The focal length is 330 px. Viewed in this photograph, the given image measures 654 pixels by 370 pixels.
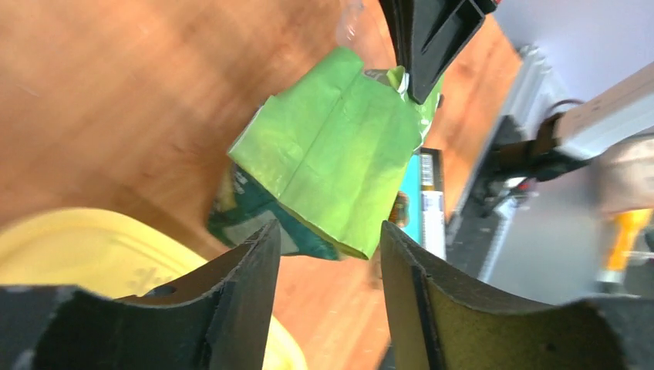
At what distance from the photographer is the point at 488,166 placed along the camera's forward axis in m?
0.593

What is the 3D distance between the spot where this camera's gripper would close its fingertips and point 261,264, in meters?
0.047

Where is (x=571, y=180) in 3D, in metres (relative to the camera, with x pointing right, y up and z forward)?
(0.546, 0.017, 0.754)

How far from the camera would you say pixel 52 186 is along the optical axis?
0.957 feet

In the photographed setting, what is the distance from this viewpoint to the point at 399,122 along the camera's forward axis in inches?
9.34

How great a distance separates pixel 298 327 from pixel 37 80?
359 mm

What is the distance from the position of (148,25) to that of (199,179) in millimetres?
168

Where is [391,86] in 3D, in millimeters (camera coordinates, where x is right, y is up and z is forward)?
(43, 75, 245)

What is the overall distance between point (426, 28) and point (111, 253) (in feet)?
0.913

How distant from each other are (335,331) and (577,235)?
0.644m

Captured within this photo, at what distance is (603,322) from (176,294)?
0.069 meters

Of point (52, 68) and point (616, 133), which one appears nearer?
point (52, 68)

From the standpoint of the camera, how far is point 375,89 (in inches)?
9.28

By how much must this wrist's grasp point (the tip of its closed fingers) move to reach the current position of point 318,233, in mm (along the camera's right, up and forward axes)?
(-7, -9, 42)

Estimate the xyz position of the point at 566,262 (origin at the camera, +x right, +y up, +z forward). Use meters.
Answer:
(0.507, -0.161, 0.716)

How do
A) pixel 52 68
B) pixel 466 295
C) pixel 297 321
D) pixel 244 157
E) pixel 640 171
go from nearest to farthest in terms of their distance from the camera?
pixel 466 295 < pixel 244 157 < pixel 52 68 < pixel 297 321 < pixel 640 171

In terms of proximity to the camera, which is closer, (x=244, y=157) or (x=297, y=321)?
(x=244, y=157)

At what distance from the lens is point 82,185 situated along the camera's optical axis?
303 millimetres

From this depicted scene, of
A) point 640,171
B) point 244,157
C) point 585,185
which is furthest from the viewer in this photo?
point 585,185

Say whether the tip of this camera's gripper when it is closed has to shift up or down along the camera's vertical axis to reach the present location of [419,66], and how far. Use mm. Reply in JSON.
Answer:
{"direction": "up", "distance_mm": 109}

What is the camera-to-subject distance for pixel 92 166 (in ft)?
1.009

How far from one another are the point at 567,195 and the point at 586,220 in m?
0.103

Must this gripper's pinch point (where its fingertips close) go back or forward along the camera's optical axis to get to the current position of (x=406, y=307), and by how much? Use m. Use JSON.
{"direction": "back", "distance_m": 0.051}

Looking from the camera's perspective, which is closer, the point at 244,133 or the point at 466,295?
the point at 466,295

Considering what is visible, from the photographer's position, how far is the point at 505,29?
0.731 metres

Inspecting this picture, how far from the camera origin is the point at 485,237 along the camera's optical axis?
0.580 m

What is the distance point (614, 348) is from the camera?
3.2 cm
